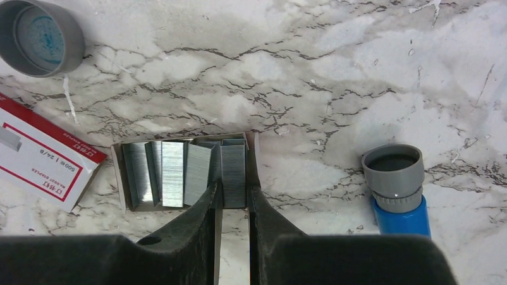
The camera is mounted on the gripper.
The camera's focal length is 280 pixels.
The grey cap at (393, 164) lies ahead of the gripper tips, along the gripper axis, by 0.007 metres.
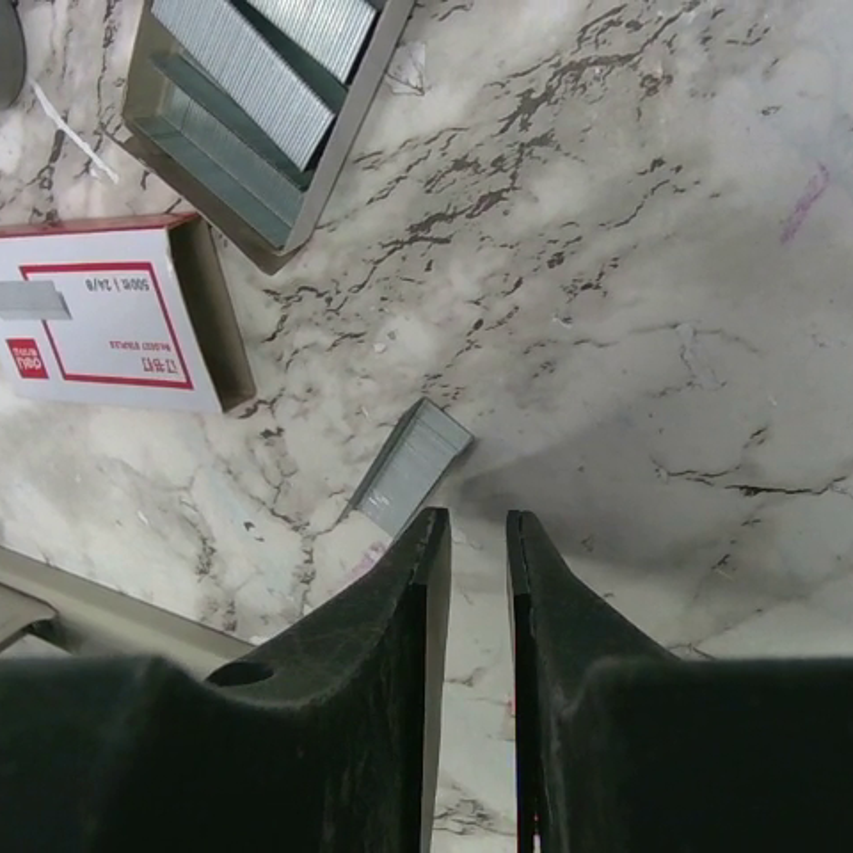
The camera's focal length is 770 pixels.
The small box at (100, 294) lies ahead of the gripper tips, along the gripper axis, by 0.042 metres.
